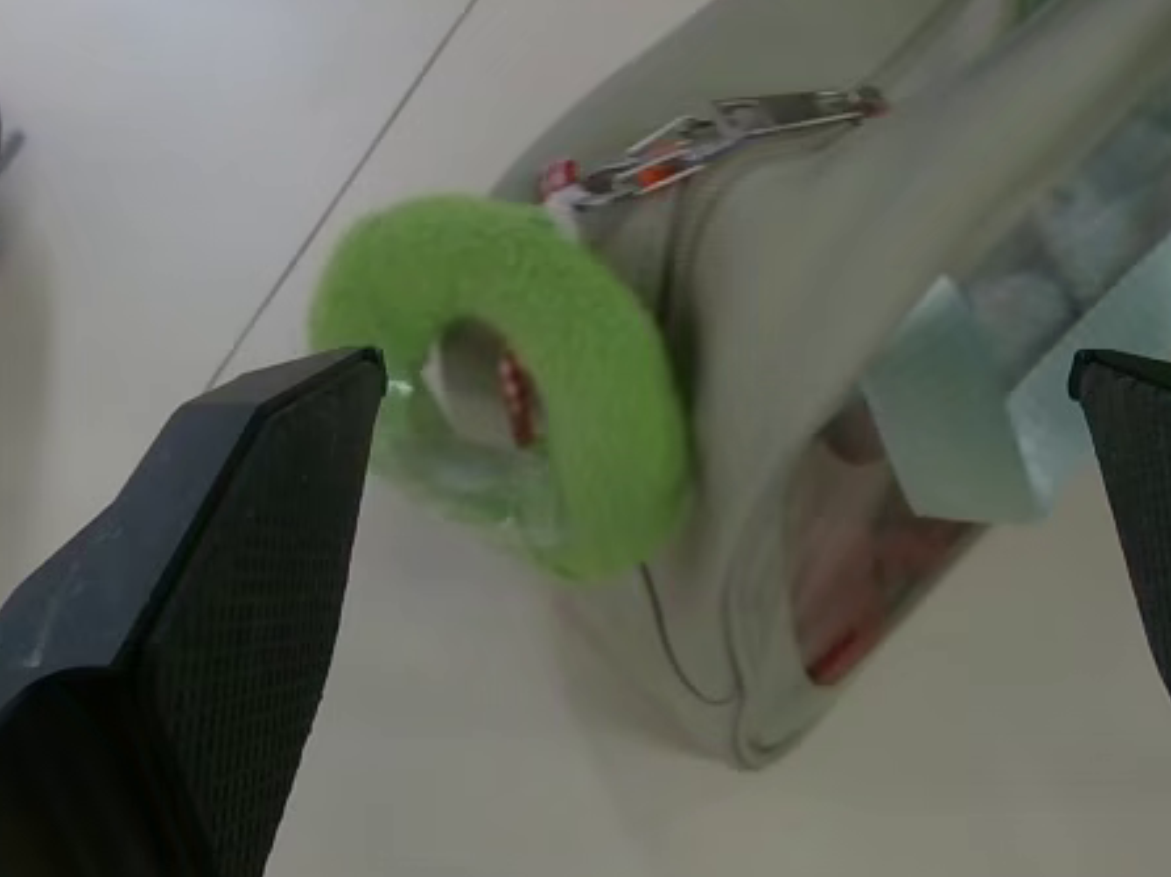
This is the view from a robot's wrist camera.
How wide does the hand have to open to take the green plush keychain seen at <594, 497>, in m? Return JSON. -> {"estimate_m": 0.069}
